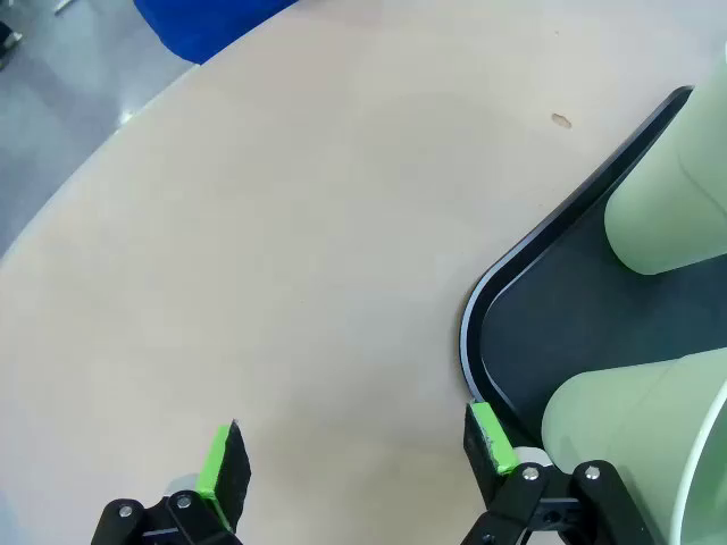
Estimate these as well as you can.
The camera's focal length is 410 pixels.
(1) I want to know how far the spot at [485, 44] is from the camera. Give it in cm. Number only.
Solution: 27.1
(2) Find the depth of the spot at [441, 77]. Give it in cm. Number only.
Solution: 26.6
(3) Which sits in front relative to the camera, the spot at [63, 85] or the spot at [418, 89]?
Solution: spot at [418, 89]
